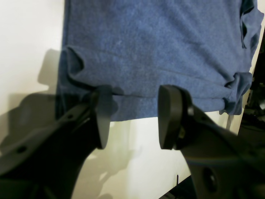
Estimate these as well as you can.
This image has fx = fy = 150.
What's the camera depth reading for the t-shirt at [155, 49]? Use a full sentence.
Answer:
In camera coordinates, the t-shirt at [155, 49] has a depth of 0.191 m.
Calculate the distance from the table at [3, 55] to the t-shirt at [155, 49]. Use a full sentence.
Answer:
Measured in 3D, the distance from the table at [3, 55] to the t-shirt at [155, 49] is 0.148 m.
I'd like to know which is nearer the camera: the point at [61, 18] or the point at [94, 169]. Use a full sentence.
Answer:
Of the point at [61, 18] and the point at [94, 169], the camera is closer to the point at [61, 18].
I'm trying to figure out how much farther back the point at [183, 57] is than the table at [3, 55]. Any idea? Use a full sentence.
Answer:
The point at [183, 57] is more remote from the camera than the table at [3, 55] by 0.126 m.
